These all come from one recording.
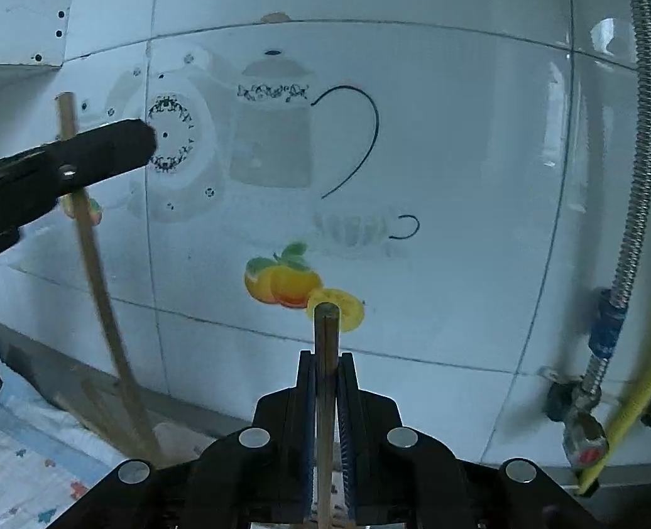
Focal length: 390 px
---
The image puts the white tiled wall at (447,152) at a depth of 10 inches.
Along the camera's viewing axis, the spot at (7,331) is 18 inches out.
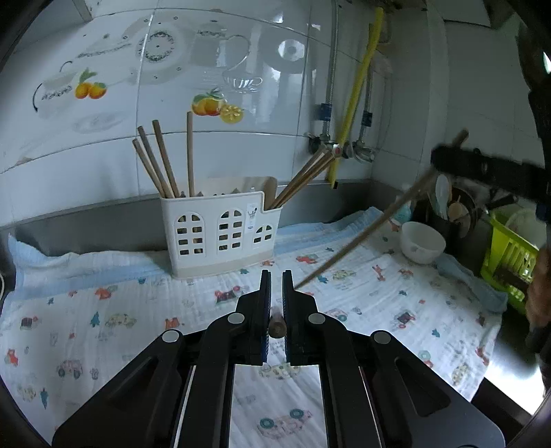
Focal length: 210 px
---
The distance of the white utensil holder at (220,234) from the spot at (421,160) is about 22 inches.
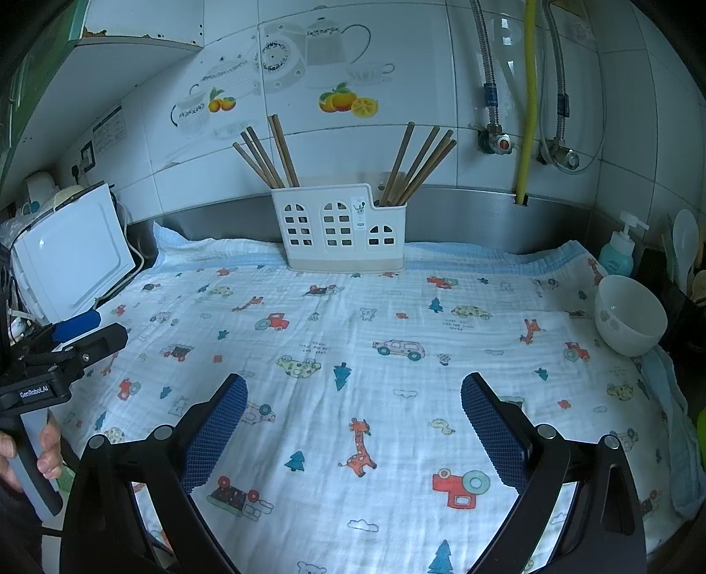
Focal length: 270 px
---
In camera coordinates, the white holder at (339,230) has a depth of 15 inches.
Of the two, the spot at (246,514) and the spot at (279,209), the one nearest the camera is the spot at (246,514).
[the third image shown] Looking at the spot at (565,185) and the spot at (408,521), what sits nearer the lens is the spot at (408,521).
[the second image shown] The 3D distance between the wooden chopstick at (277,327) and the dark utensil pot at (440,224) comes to 22 inches.
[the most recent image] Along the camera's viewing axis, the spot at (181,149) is 17 inches out.
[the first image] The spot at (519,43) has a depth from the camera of 8 inches.
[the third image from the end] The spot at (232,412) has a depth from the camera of 14 inches.
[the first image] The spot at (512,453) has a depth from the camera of 12 inches.
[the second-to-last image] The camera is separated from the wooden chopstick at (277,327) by 3 inches.
